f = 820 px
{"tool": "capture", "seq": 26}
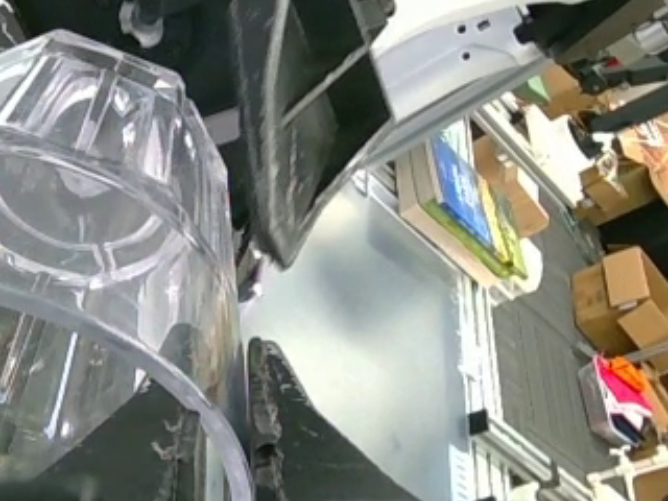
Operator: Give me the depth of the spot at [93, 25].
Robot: 24.5 centimetres
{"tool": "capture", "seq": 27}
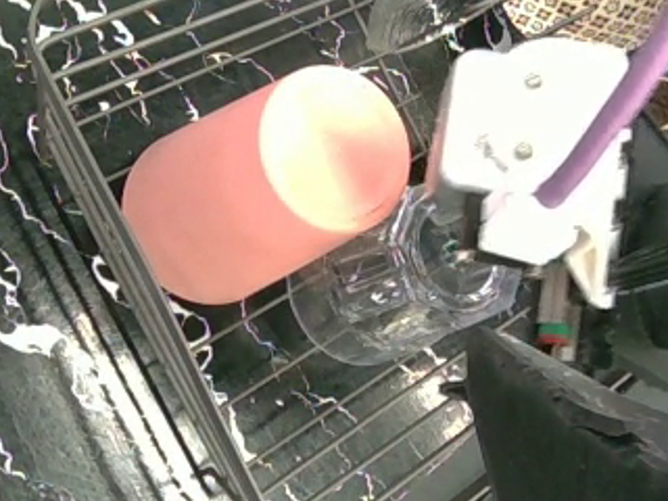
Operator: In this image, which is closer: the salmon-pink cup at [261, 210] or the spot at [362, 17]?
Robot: the salmon-pink cup at [261, 210]
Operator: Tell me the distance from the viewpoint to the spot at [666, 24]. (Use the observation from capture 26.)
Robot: 107.8 centimetres
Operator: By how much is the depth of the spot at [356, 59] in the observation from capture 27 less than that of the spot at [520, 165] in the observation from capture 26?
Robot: 107.0 centimetres
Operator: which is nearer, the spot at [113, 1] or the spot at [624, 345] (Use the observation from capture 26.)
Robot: the spot at [113, 1]
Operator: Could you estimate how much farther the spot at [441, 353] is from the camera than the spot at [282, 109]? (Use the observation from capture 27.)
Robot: 19.8 centimetres
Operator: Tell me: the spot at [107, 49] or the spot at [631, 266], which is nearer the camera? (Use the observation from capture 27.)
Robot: the spot at [631, 266]
